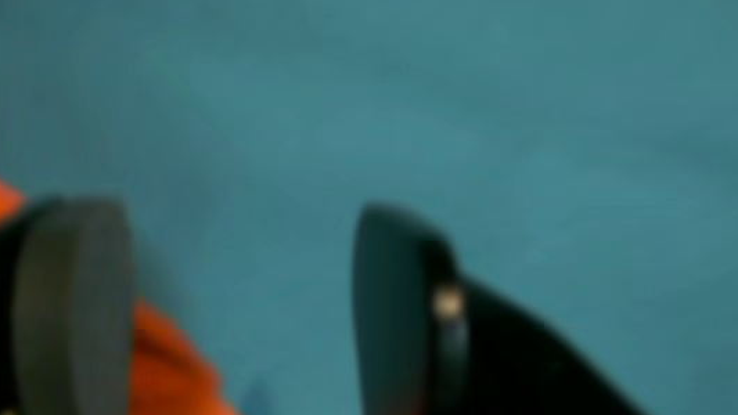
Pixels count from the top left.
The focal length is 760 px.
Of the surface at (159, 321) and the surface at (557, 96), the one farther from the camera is the surface at (557, 96).
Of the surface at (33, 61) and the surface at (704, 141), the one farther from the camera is the surface at (704, 141).
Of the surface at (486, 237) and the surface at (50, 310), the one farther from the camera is the surface at (486, 237).
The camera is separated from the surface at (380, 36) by 18.0 centimeters.
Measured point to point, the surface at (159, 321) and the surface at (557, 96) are 10.2 centimeters apart.
